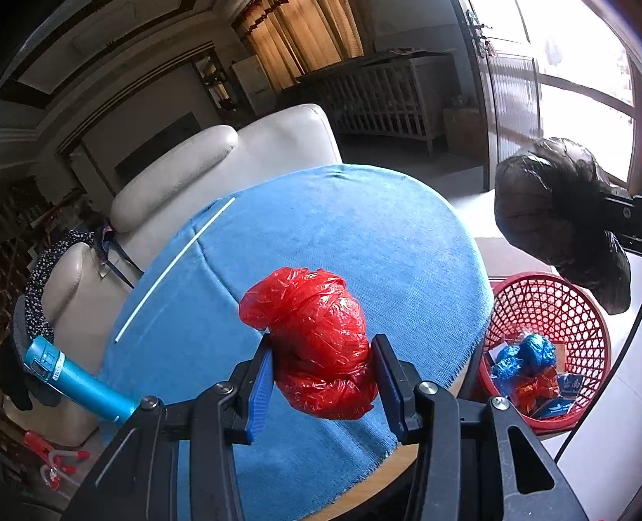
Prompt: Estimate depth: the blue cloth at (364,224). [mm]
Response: 437

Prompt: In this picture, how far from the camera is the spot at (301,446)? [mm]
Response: 208

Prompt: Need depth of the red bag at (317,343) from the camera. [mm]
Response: 94

